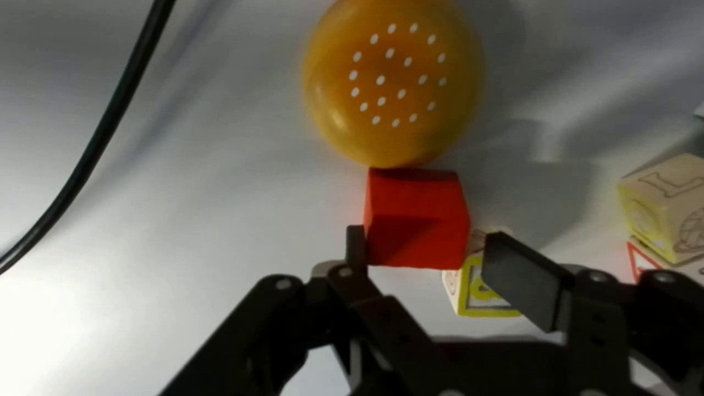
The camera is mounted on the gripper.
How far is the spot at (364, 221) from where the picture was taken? Roughly 16.8 cm.
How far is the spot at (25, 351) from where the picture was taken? Roughly 22.4 cm.
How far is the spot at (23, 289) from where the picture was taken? Roughly 20.6 cm.
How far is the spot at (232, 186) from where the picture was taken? Roughly 18.5 cm.
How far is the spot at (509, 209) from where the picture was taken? Roughly 19.5 cm.
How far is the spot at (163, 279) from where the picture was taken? Roughly 20.6 cm.
